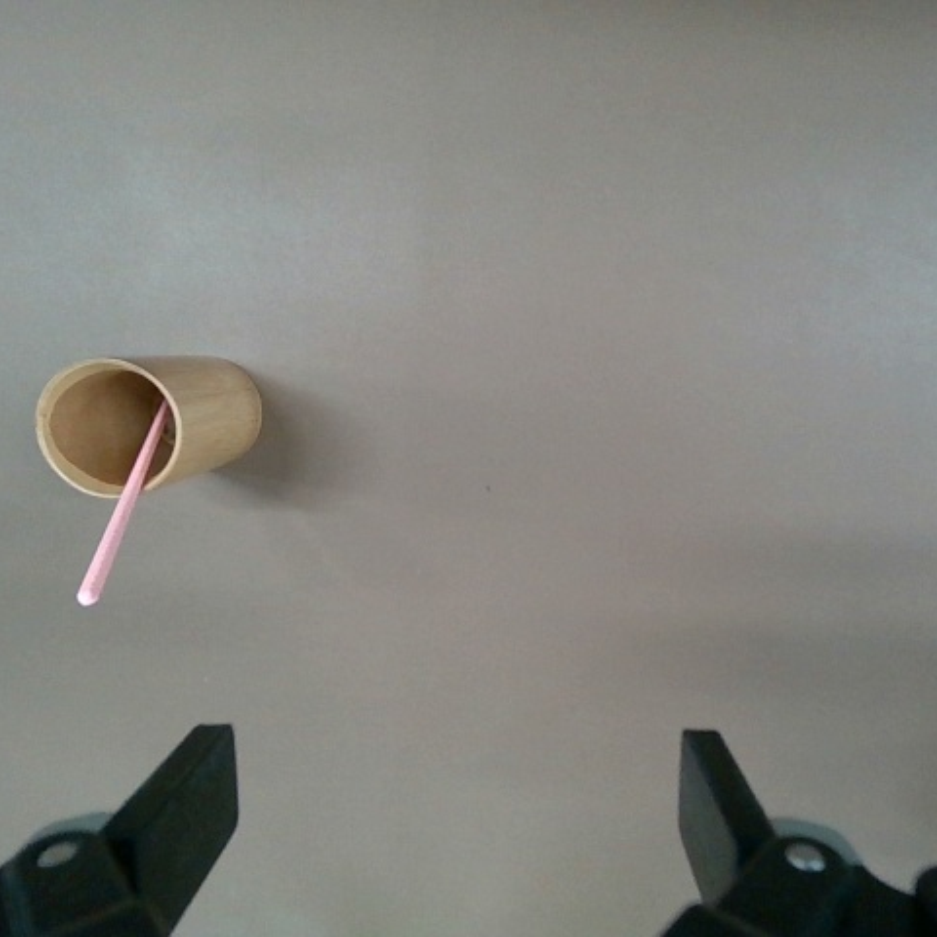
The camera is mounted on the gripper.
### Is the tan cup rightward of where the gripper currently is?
No.

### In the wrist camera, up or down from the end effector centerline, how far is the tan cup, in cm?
up 6.3

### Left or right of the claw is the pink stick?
left

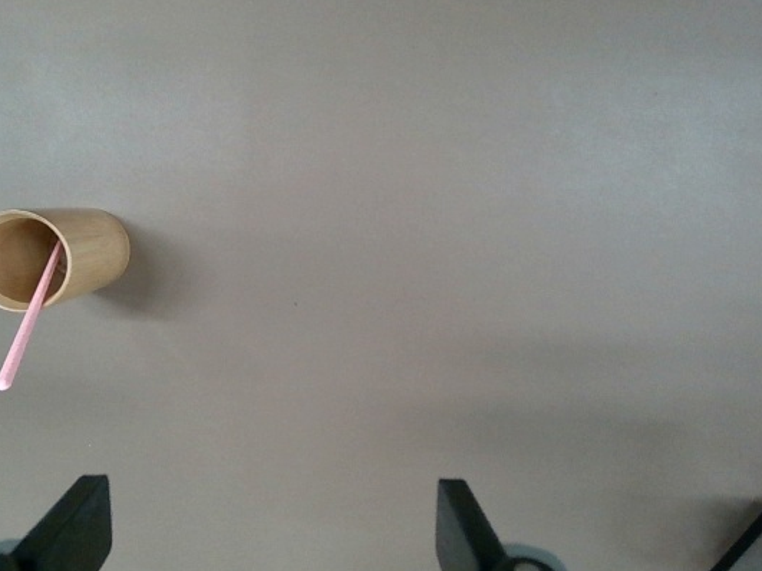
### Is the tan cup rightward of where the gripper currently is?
No.

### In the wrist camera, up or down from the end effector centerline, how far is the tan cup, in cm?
up 5.9

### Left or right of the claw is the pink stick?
left

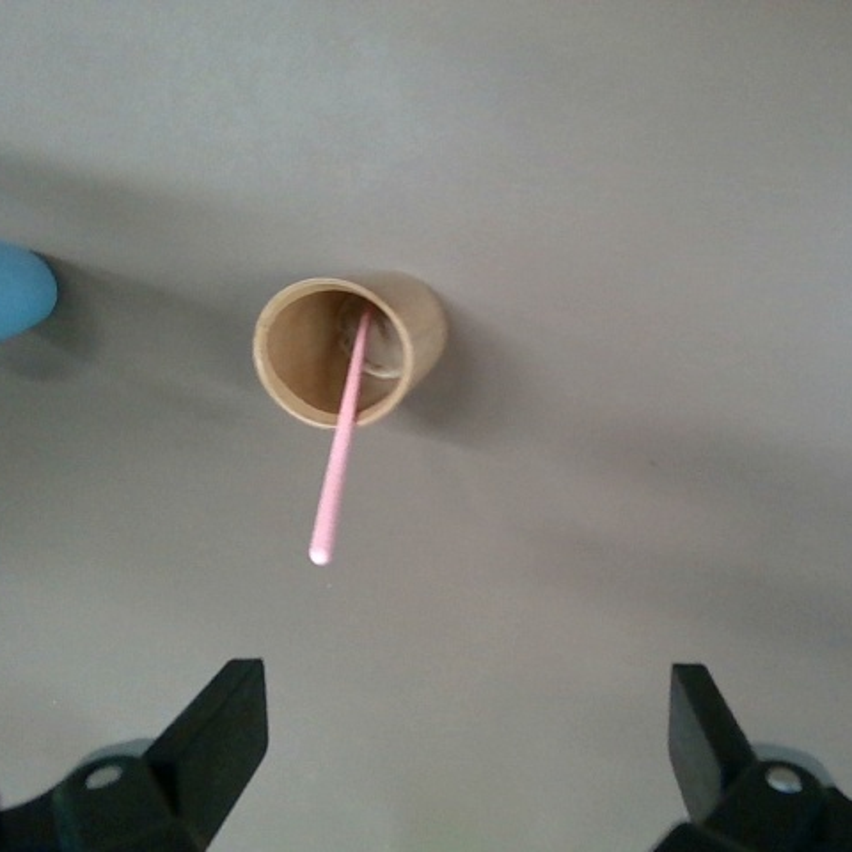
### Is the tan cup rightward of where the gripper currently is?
No.

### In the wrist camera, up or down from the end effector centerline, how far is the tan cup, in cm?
up 9.0

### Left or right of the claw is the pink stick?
left

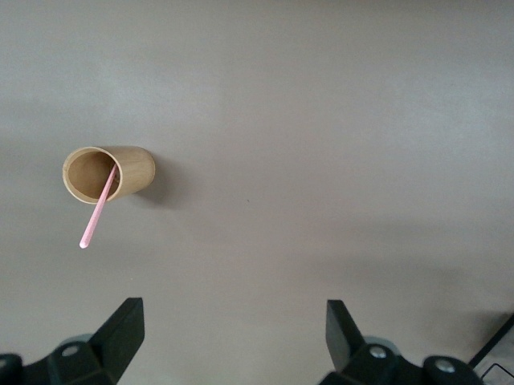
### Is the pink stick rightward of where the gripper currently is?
No.

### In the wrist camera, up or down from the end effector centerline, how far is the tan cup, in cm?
up 6.5

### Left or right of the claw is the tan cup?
left

